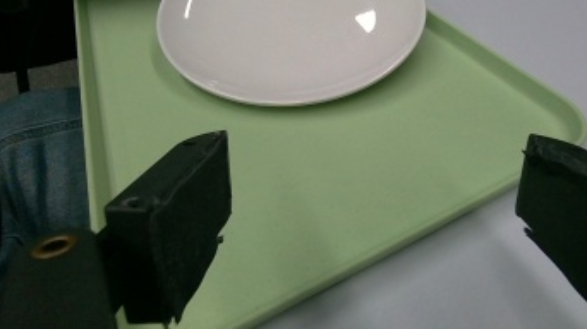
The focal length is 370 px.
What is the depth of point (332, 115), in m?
0.240
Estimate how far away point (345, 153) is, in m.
0.216
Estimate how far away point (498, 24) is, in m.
0.337
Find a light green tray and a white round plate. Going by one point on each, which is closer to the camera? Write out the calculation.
Light green tray: pixel (361, 167), depth ≈ 20.9 cm
White round plate: pixel (292, 12), depth ≈ 31.6 cm
Compare the depths: 20.9 < 31.6
Answer: light green tray
